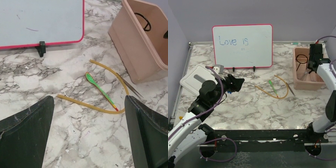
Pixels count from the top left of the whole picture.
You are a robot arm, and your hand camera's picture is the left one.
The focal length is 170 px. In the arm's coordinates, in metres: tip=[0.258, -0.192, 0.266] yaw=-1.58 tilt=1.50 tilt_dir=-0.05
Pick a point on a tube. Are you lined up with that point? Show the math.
Tube: at (94, 107)
Spot straight below the gripper: (35, 152)
Offset right in the image: about 0.129 m
Offset up in the image: about 0.123 m
Image right, in the arm's axes = (cos(yaw), sin(yaw)) = (cos(-1.58), sin(-1.58)) = (-0.009, -1.000)
Image up, in the arm's axes = (-sin(yaw), cos(yaw)) = (1.000, -0.009)
Move = offset right * image right + offset up * image up = 0.129 * (-0.009, -1.000) + 0.123 * (1.000, -0.009) = (0.122, -0.130) m
Target = tip + move = (0.258, -0.192) + (0.122, -0.130) = (0.380, -0.322) m
Length of the move = sqrt(0.122^2 + (-0.130)^2) = 0.178 m
Lined up (within 0.02 m)? 0.178 >= 0.02, so no
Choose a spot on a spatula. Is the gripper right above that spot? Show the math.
Spatula: at (101, 90)
Spot straight below the gripper: (35, 152)
Offset right in the image: about 0.147 m
Offset up in the image: about 0.181 m
Image right, in the arm's axes = (cos(yaw), sin(yaw)) = (cos(-1.58), sin(-1.58)) = (-0.009, -1.000)
Image up, in the arm's axes = (-sin(yaw), cos(yaw)) = (1.000, -0.009)
Move = offset right * image right + offset up * image up = 0.147 * (-0.009, -1.000) + 0.181 * (1.000, -0.009) = (0.180, -0.149) m
Target = tip + move = (0.258, -0.192) + (0.180, -0.149) = (0.438, -0.341) m
Length of the move = sqrt(0.180^2 + (-0.149)^2) = 0.234 m
Lined up (within 0.02 m)? 0.234 >= 0.02, so no
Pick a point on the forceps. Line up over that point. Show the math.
Forceps: at (133, 88)
Spot straight below the gripper: (35, 152)
Offset right in the image: about 0.271 m
Offset up in the image: about 0.221 m
Image right, in the arm's axes = (cos(yaw), sin(yaw)) = (cos(-1.58), sin(-1.58)) = (-0.009, -1.000)
Image up, in the arm's axes = (-sin(yaw), cos(yaw)) = (1.000, -0.009)
Move = offset right * image right + offset up * image up = 0.271 * (-0.009, -1.000) + 0.221 * (1.000, -0.009) = (0.219, -0.273) m
Target = tip + move = (0.258, -0.192) + (0.219, -0.273) = (0.477, -0.465) m
Length of the move = sqrt(0.219^2 + (-0.273)^2) = 0.350 m
Lined up to begin with (within 0.02 m)? 0.350 >= 0.02, so no
